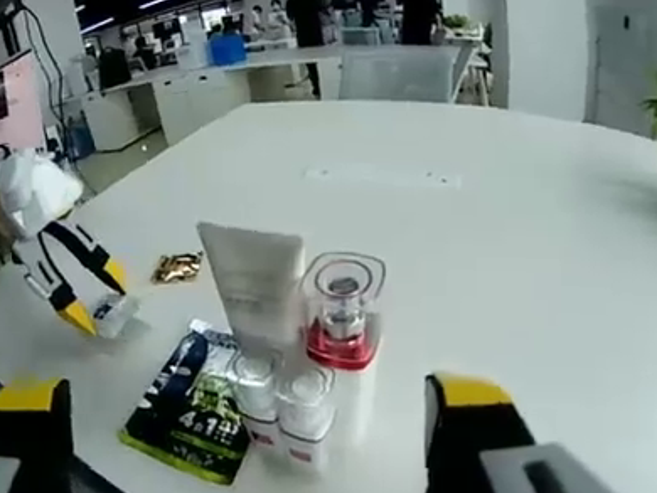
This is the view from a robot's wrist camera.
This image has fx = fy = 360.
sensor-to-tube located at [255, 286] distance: 178 millimeters
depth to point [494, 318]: 343 millimeters
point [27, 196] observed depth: 213 millimeters
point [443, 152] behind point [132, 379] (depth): 410 millimeters
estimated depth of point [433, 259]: 430 millimeters
